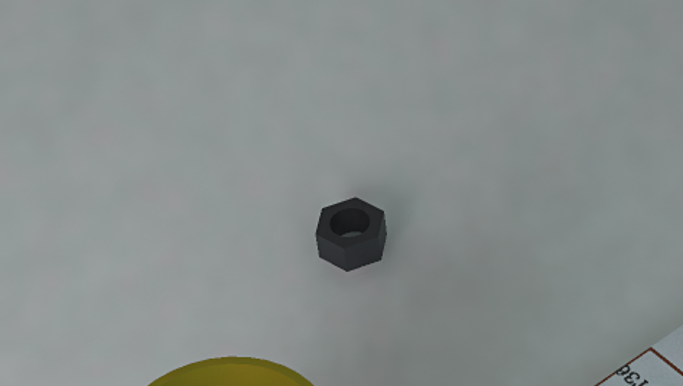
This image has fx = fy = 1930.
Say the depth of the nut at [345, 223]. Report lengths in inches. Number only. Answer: 31.1
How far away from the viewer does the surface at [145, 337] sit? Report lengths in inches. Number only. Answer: 30.0
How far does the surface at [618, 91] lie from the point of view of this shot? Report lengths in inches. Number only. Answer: 33.0
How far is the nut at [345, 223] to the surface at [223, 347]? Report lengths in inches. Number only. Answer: 3.0
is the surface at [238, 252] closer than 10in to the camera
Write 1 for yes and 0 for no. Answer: 0
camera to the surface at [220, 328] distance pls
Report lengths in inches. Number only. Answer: 30.0
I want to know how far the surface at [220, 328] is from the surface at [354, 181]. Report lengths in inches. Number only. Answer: 3.8
